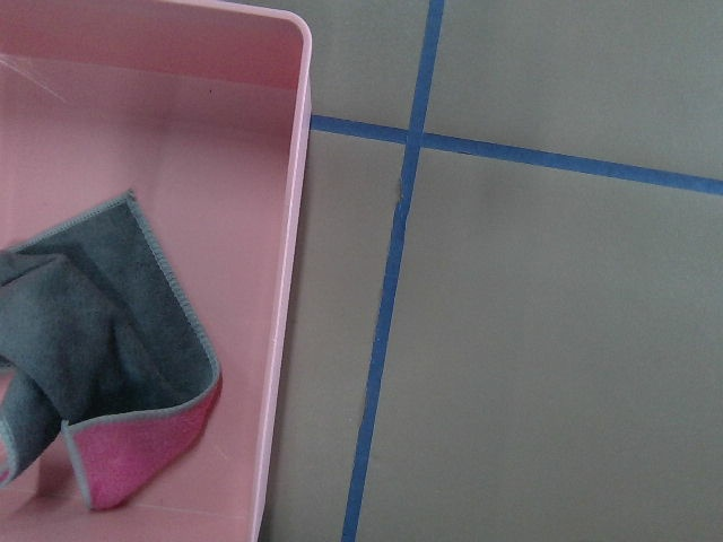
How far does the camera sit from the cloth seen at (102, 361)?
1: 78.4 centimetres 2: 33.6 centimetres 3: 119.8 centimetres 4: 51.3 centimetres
2
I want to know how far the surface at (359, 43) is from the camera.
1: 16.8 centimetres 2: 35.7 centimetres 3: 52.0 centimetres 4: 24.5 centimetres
2
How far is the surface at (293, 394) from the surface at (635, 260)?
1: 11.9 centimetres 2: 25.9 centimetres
2
